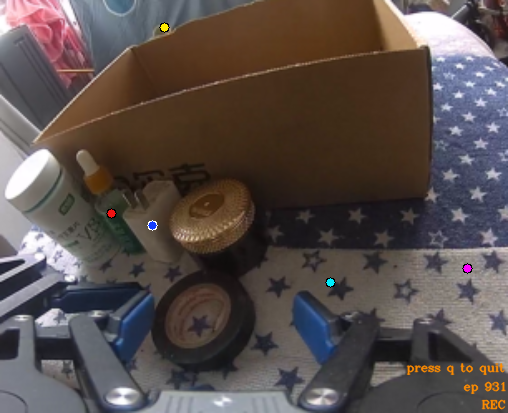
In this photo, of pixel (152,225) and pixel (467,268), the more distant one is pixel (152,225).
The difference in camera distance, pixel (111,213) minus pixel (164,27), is -146.7 centimeters.
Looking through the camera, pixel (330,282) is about 20.2 centimeters away.
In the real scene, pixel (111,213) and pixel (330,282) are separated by 17.0 centimeters, point to point.
